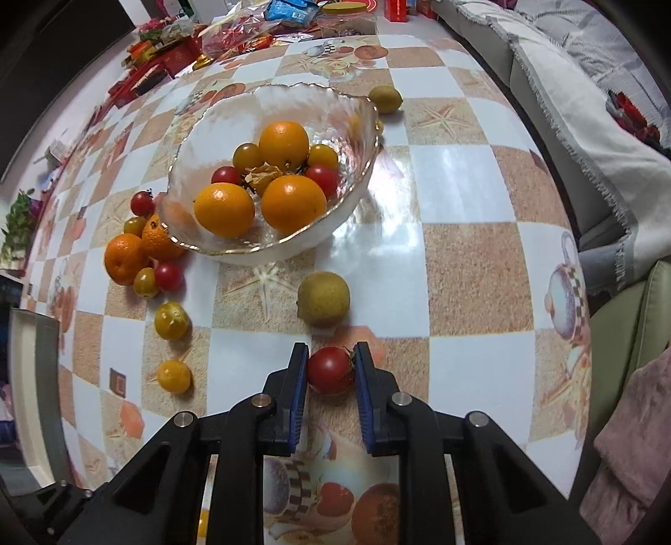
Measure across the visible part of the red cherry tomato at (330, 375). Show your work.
Actual size ≈ 2.2 cm
Opposite edges: (330, 346), (330, 395)
Size in the image = 395 - 346 = 49 px
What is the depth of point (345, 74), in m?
0.196
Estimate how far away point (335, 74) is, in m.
0.198
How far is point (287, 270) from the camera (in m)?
0.146
